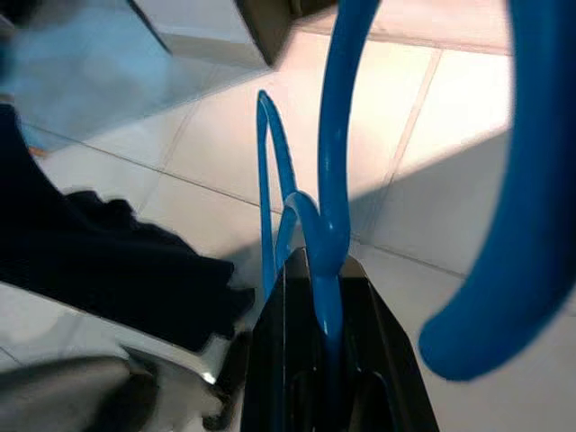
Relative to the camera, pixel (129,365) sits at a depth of 357 mm.
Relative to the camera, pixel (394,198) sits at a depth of 772 mm.
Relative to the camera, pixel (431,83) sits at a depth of 817 mm.
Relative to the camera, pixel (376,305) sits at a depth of 74 mm.
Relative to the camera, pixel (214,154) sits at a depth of 912 mm.
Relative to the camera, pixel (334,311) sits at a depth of 70 mm.
